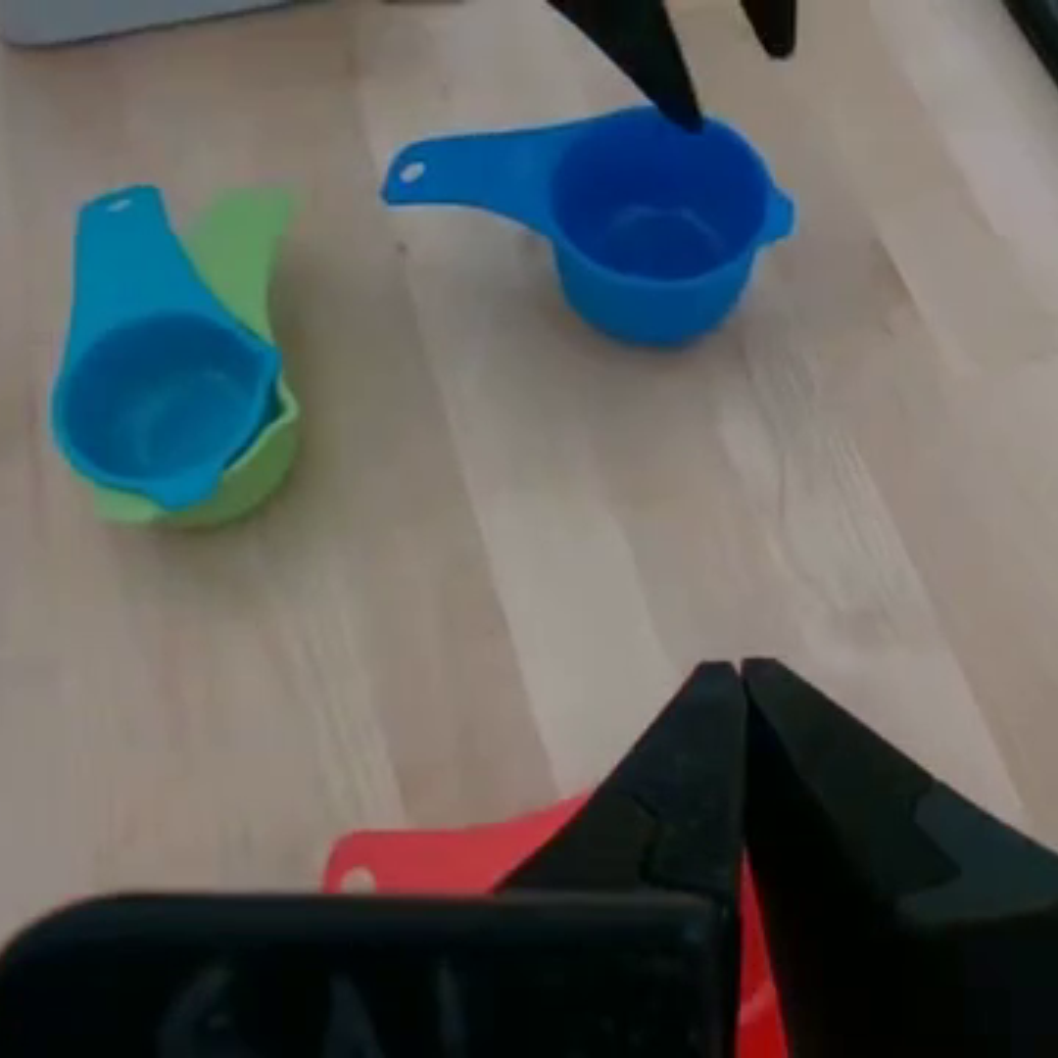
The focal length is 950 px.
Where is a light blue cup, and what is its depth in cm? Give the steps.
Position in the image: (168, 368)
Opposite edges: (70, 335), (279, 365)
Apparent span = √((279 − 70)² + (365 − 335)²) = 211 px
Real span ≈ 6.9 cm
Depth = focal length × real span ÷ apparent span = 950 × 6.9 ÷ 211 = 31.1 cm
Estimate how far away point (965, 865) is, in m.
0.061
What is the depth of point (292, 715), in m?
0.301
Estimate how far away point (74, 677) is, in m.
0.302
